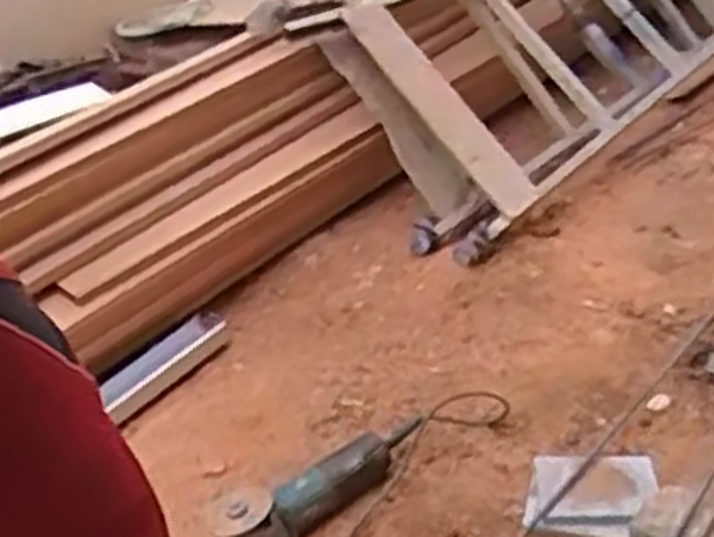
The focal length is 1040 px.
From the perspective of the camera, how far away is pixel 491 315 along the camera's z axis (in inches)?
68.49

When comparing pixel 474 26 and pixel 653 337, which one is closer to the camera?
pixel 653 337

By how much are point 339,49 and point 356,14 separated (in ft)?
0.246

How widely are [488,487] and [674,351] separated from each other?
1.268ft

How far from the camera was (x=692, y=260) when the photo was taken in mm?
1741

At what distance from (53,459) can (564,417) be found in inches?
35.72

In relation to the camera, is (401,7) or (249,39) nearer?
(249,39)

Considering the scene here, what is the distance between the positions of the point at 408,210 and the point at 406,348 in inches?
16.06

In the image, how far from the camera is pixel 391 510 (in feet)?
4.469

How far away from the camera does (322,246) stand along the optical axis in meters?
1.989

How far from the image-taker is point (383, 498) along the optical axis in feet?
4.539

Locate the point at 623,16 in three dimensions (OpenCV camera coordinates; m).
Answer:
(0.615, -0.581, 2.366)

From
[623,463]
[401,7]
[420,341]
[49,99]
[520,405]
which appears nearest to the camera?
[623,463]

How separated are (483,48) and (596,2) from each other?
13.59 inches

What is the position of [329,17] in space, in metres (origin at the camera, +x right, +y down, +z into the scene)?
(-0.054, -0.481, 1.971)

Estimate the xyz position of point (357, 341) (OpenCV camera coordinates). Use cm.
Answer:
(0.1, 12.1, 172.9)

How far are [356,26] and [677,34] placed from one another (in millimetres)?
986

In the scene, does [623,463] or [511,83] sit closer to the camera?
[623,463]

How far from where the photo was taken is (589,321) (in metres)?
1.653

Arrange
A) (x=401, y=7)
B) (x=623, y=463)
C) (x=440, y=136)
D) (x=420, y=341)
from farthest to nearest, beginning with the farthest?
1. (x=401, y=7)
2. (x=440, y=136)
3. (x=420, y=341)
4. (x=623, y=463)

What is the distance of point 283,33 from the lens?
1.936 meters

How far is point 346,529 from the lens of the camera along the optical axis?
1347 mm

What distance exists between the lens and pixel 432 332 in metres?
1.707
